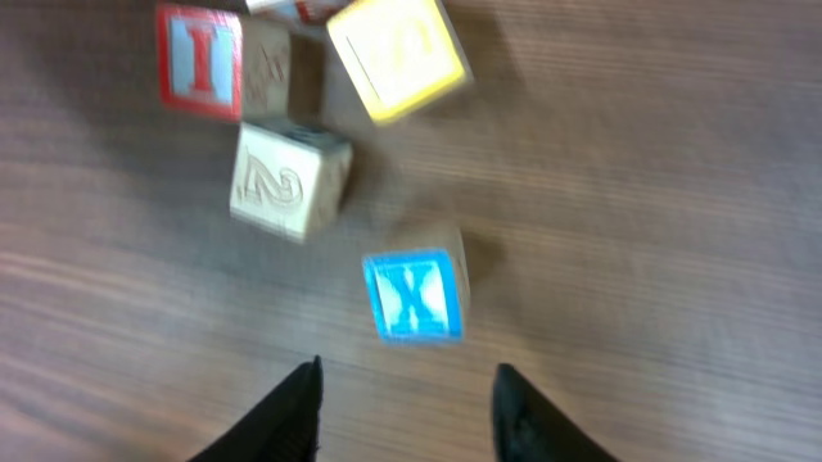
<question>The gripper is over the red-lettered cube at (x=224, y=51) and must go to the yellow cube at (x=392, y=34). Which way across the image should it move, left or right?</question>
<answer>right</answer>
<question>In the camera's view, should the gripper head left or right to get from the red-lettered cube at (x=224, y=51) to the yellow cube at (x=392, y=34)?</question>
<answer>right</answer>
